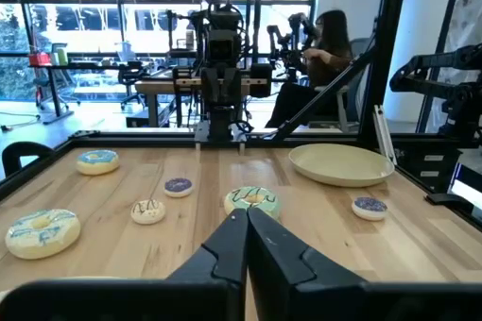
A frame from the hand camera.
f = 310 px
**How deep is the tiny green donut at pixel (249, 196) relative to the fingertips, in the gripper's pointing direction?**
approx. 32.3 centimetres

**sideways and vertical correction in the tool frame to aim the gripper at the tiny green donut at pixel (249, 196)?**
3.1 centimetres to the right, 13.9 centimetres down

